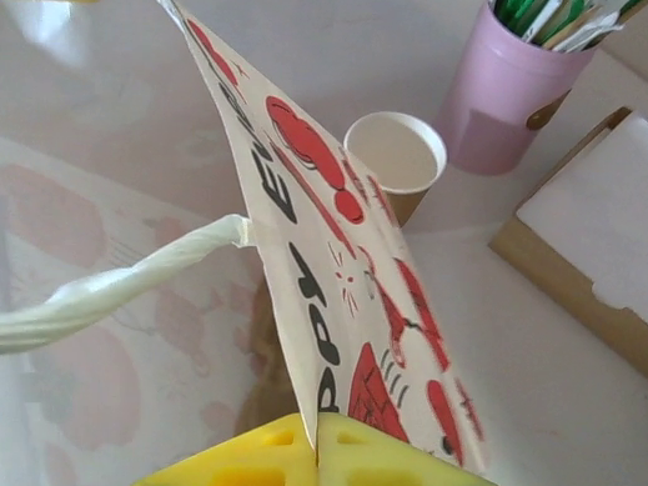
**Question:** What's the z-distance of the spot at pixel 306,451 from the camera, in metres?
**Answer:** Around 0.074m.

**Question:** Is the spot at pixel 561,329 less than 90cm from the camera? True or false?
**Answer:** True.

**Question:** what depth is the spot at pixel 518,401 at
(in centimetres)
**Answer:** Around 40.9cm.

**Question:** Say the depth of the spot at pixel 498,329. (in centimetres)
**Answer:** Around 44.1cm.

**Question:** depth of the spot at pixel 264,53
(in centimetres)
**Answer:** Around 59.9cm.

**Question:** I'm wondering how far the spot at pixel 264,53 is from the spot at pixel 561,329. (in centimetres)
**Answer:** Around 44.8cm.

